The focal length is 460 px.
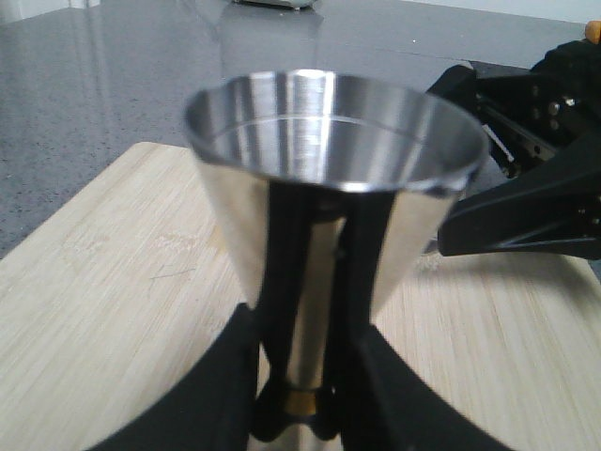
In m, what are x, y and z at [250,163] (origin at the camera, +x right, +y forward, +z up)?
(-0.009, 0.083, 0.008)

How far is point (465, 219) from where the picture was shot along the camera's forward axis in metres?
0.189

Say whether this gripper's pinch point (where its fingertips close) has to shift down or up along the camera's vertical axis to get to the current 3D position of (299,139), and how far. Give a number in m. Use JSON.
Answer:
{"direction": "up", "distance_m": 0.046}

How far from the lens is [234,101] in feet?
0.260

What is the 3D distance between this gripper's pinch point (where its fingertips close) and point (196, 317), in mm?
82

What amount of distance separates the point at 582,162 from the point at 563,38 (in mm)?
908

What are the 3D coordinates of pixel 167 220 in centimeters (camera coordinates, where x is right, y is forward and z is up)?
(-6.9, 24.1, -0.7)

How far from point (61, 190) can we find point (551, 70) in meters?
0.283

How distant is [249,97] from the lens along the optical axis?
0.082m

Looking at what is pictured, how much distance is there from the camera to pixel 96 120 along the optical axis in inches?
14.99

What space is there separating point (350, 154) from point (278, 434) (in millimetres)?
59

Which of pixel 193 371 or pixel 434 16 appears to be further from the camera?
pixel 434 16

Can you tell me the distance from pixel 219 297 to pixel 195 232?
1.91 inches

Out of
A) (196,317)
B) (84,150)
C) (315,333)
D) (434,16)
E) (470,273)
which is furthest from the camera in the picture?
(434,16)

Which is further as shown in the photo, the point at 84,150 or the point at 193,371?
the point at 84,150

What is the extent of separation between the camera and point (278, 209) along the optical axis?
53mm

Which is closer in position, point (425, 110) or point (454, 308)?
point (425, 110)

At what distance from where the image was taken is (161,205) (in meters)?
0.252

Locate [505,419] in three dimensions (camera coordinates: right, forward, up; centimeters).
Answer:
(7.1, 16.2, -7.4)

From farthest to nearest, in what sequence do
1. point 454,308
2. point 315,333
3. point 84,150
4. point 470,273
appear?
point 84,150 → point 470,273 → point 454,308 → point 315,333

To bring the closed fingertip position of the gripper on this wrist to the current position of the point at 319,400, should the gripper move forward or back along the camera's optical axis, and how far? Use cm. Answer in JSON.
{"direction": "back", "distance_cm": 2.4}

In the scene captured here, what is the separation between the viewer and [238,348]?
0.295ft

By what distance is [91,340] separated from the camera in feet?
0.562

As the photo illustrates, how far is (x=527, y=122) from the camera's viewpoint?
0.253 metres

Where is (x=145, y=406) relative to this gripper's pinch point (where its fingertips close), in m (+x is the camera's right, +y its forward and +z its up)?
(-0.050, 0.035, -0.032)

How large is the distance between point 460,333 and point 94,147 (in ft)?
0.910

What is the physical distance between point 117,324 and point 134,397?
3.4cm
